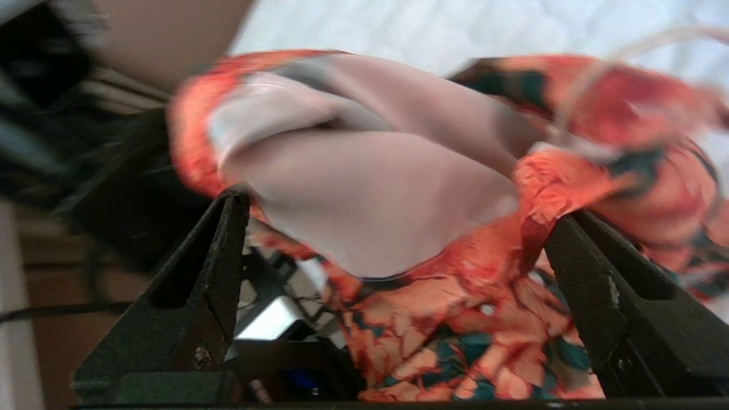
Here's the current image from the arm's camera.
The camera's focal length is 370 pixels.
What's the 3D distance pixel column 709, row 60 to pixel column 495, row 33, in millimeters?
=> Roughly 213 millimeters in a straight line.
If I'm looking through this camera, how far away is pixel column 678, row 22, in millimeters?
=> Roughly 340 millimeters.
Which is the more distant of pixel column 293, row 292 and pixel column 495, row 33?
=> The farther one is pixel column 293, row 292.
